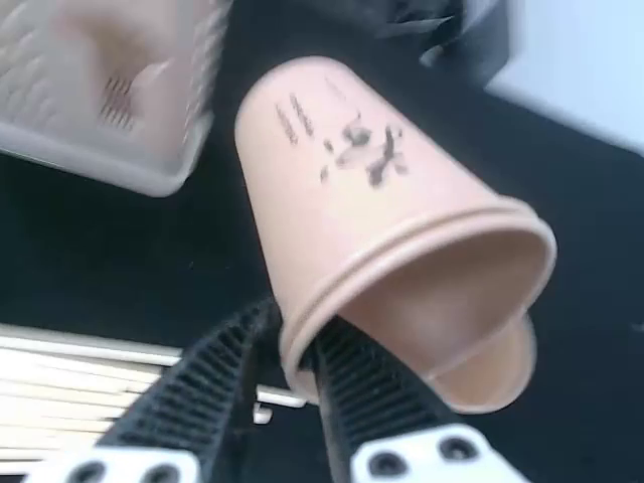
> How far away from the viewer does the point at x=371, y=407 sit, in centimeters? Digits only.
9.1
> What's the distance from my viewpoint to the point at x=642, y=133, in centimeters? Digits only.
60.9
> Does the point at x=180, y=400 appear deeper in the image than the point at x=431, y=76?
no
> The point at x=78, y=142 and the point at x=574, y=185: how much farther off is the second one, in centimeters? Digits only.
14.6
